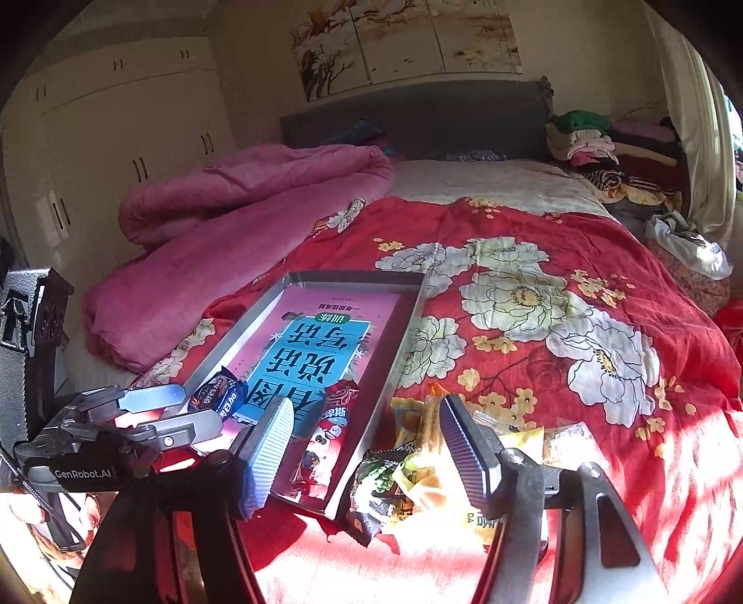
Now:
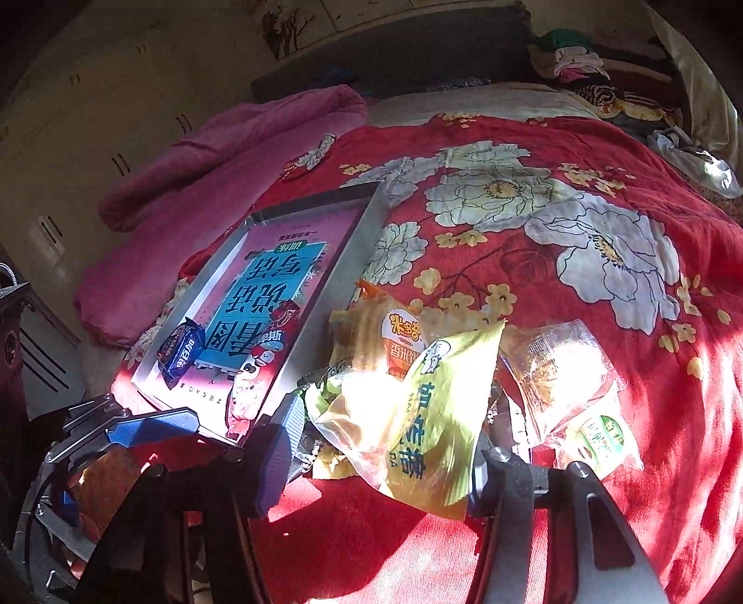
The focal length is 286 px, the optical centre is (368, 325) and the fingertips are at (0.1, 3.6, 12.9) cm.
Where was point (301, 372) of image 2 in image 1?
[365, 447]
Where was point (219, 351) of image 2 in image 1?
[262, 409]
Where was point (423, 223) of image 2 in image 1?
[461, 322]
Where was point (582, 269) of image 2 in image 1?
[586, 380]
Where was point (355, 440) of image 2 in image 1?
[438, 506]
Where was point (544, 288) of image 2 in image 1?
[557, 394]
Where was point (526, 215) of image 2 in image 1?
[546, 327]
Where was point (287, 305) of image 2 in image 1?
[347, 384]
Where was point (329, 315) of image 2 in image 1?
[390, 400]
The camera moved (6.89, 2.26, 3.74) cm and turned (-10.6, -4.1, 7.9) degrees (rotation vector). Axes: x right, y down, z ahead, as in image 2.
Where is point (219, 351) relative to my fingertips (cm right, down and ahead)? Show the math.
Match in image 1: (262, 409)
Lens distortion: too large to triangulate
Depth ≈ 25.5 cm
Right of the camera ≈ -14.8 cm
Down from the camera ≈ 2.6 cm
Offset = (right, down, depth) - fingertips = (-14.8, 2.6, 25.5) - (0.1, 3.6, 12.9) = (-14.9, -1.0, 12.6) cm
Between the fingers? no
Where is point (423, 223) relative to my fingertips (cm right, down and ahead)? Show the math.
Match in image 1: (461, 322)
Lens distortion: small
Without the rotation = (461, 322) rotated by (10.6, 4.1, -7.9) degrees = (482, 253)
Shift in x = 482 - 423 = 59 px
Pixels from centre = 482 - 368 = 114 px
Depth = (focal length * move right - pixels from centre * move ahead) / shift = (286 * 6.89 - 114 * 3.74) / 59 = (1970.54 - 426.36) / 59 = 1544.18 / 59 = 26.2 cm
Right of the camera ≈ 5.4 cm
Down from the camera ≈ -9.8 cm
Offset = (right, down, depth) - fingertips = (5.4, -9.8, 26.2) - (0.1, 3.6, 12.9) = (5.3, -13.4, 13.3) cm
Between the fingers? no
